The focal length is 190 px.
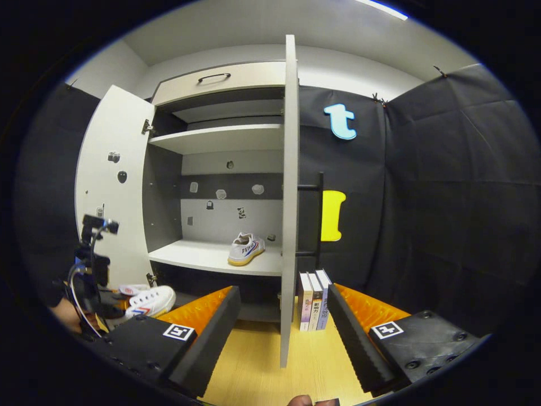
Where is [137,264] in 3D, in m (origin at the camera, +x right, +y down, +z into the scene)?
(-0.428, 0.213, 0.427)

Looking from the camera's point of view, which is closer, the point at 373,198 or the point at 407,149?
the point at 407,149

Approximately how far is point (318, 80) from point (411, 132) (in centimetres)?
72.7

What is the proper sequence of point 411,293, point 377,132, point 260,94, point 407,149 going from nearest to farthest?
1. point 260,94
2. point 411,293
3. point 407,149
4. point 377,132

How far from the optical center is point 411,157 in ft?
2.34

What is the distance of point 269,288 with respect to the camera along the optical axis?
0.65 m

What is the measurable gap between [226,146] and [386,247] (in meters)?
1.05

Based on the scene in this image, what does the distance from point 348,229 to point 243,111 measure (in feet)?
2.89

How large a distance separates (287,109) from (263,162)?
55.9cm

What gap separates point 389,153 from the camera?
906mm

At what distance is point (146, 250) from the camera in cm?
48.7

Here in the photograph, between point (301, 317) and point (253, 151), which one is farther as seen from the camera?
point (253, 151)

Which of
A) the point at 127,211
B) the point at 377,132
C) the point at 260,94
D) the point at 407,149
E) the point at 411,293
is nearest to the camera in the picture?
the point at 127,211

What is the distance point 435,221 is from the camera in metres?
0.55

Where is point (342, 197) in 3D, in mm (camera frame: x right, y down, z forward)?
(406, -36, 956)

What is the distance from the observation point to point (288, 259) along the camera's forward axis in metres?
0.20

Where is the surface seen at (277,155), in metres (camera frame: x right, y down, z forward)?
(0.028, -0.228, 0.738)

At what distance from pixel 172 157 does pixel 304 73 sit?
1.07 metres

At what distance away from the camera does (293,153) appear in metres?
0.19

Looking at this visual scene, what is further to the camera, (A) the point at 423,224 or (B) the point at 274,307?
(A) the point at 423,224

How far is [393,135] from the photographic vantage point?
853 mm

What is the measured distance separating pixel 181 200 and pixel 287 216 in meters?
0.73

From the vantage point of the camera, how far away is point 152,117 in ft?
1.50
